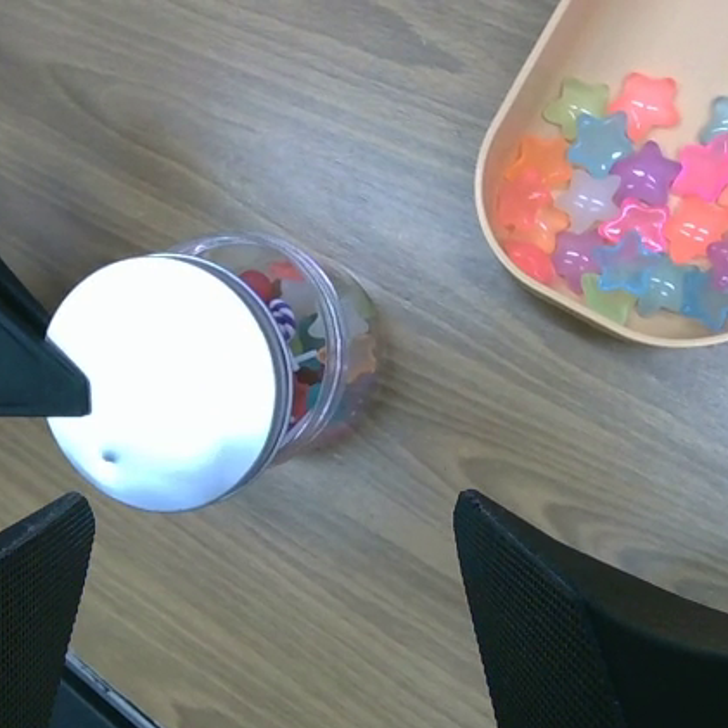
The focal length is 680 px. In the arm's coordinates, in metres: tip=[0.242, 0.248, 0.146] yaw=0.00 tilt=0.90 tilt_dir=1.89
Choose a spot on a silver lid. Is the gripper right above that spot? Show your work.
Silver lid: pixel (178, 350)
Going straight down, the gripper lands at: (403, 457)
Offset right in the image ≈ -0.048 m
Offset up in the image ≈ 0.039 m
Image right, in the arm's axes = (cos(yaw), sin(yaw)) = (cos(0.00), sin(0.00)) = (1.000, 0.000)
Image up, in the arm's axes = (-sin(yaw), cos(yaw)) = (0.000, 1.000)
Move = offset right × image right + offset up × image up = -0.048 × (1.000, 0.000) + 0.039 × (0.000, 1.000) = (-0.048, 0.039) m
Target = tip + move = (0.242, 0.248) + (-0.048, 0.039) = (0.194, 0.287) m
Distance to move = √((-0.048)² + 0.039²) = 0.062 m
Lined up (within 0.02 m)? 0.062 ≥ 0.02, so no
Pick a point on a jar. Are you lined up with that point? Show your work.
Jar: pixel (225, 350)
Going straight down, the gripper lands at: (403, 457)
Offset right in the image ≈ -0.033 m
Offset up in the image ≈ 0.038 m
Image right, in the arm's axes = (cos(yaw), sin(yaw)) = (cos(0.00), sin(0.00)) = (1.000, 0.000)
Image up, in the arm's axes = (-sin(yaw), cos(yaw)) = (0.000, 1.000)
Move = offset right × image right + offset up × image up = -0.033 × (1.000, 0.000) + 0.038 × (0.000, 1.000) = (-0.033, 0.038) m
Target = tip + move = (0.242, 0.248) + (-0.033, 0.038) = (0.209, 0.286) m
Distance to move = √((-0.033)² + 0.038²) = 0.050 m
Lined up (within 0.02 m)? 0.050 ≥ 0.02, so no
